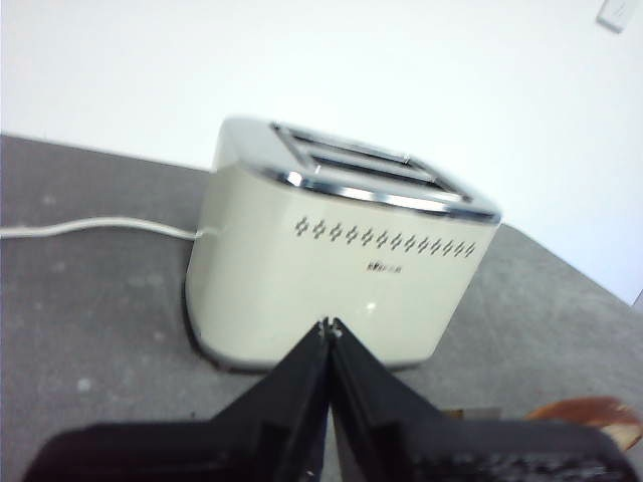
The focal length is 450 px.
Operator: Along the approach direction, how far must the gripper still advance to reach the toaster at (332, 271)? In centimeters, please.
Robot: Around 19.7 cm to go.
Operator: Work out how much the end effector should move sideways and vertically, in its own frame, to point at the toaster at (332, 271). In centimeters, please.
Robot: Shift 0.2 cm right and 6.9 cm down.
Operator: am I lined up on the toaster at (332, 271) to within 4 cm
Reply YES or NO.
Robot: NO.
